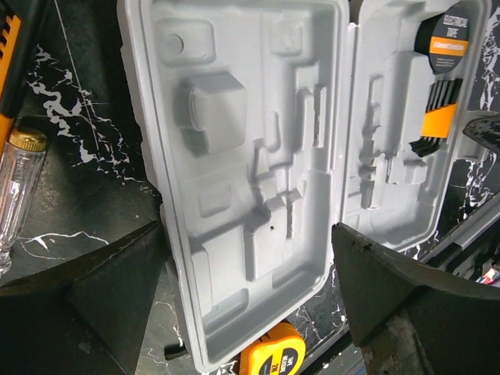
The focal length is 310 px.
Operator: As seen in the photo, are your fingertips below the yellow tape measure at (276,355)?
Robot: No.
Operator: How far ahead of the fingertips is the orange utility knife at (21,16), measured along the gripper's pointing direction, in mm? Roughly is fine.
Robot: 41
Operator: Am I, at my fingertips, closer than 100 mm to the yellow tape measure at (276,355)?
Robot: No.
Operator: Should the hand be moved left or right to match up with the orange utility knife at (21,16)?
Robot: left
